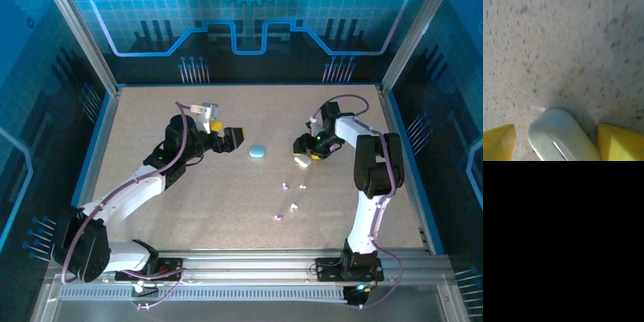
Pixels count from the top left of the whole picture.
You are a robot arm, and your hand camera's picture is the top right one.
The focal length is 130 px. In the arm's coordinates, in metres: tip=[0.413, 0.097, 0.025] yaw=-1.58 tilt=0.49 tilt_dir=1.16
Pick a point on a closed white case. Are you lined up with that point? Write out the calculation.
Closed white case: at (560, 137)
Where the gripper would land: (556, 128)
Gap right in the picture: about 0.003 m
Gap up in the picture: about -0.006 m
Picture right, in the arm's axes = (cos(yaw), sin(yaw)) = (cos(-1.58), sin(-1.58)) = (-0.009, -1.000)
Picture up, in the arm's axes = (-sin(yaw), cos(yaw)) = (1.000, -0.009)
Move = gap right * picture right + gap up * picture up = 0.003 * (-0.009, -1.000) + (-0.006) * (1.000, -0.009) = (-0.006, -0.003) m
New position = tip + move = (0.413, 0.097) + (-0.006, -0.003) = (0.407, 0.094) m
Distance to move = sqrt((-0.006)^2 + (-0.003)^2) = 0.007 m
Lined up (within 0.02 m)? 0.007 < 0.02, so yes
